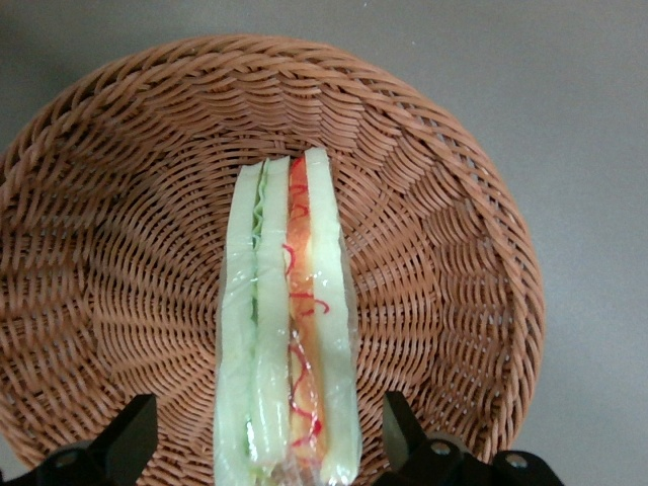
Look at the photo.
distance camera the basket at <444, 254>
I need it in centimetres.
22.0 cm
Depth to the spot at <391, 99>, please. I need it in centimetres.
16.9 cm
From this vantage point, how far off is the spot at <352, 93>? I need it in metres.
0.170 m
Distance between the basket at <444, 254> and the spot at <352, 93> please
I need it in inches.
4.1 in
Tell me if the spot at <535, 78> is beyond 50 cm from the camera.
no
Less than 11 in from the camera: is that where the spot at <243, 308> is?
yes
